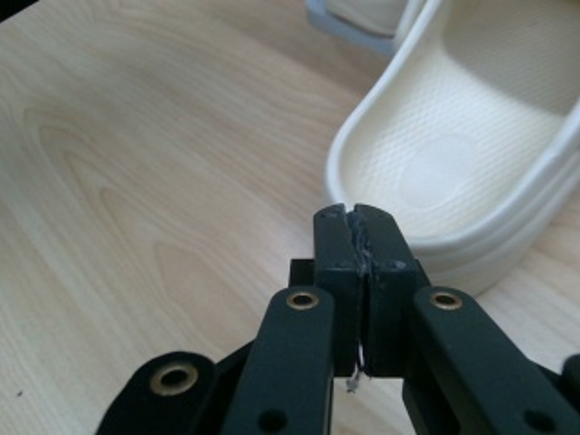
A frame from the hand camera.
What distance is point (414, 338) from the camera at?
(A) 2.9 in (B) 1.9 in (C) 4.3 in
A

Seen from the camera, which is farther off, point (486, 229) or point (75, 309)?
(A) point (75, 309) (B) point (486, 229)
A

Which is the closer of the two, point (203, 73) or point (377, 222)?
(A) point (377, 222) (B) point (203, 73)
A

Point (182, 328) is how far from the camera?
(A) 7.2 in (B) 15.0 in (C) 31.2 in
A

